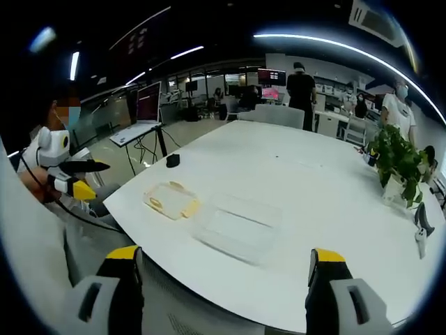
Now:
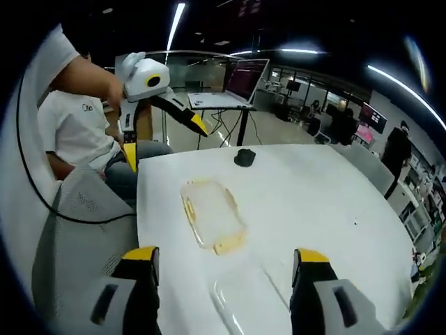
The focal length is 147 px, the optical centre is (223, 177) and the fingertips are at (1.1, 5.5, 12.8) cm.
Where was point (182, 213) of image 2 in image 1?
[151, 210]
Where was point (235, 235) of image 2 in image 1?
[191, 201]
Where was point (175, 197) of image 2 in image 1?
[141, 205]
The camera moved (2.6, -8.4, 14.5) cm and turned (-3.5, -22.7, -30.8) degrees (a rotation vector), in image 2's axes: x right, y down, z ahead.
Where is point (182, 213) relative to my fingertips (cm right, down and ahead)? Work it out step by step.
Match in image 1: (151, 210)
Lens distortion: too large to triangulate
Estimated depth ~ 30.5 cm
Right of the camera ~ -8.9 cm
Down from the camera ~ 7.9 cm
Offset = (right, down, depth) - fingertips = (-8.9, 7.9, 30.5) - (1.1, 5.5, 12.8) = (-10.0, 2.4, 17.7) cm
Is that point where the fingertips would close? no
